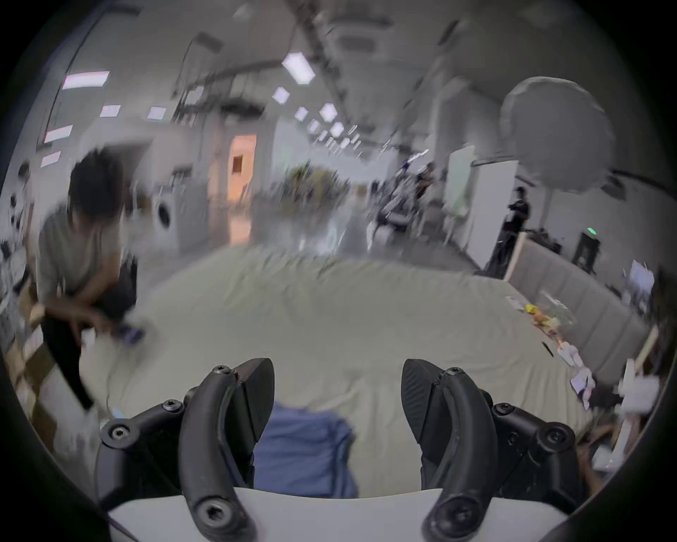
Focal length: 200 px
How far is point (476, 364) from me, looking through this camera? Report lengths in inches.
20.2 inches
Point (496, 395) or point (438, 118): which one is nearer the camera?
point (496, 395)
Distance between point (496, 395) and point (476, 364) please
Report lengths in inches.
5.4 inches
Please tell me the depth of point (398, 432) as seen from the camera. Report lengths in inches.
13.0 inches
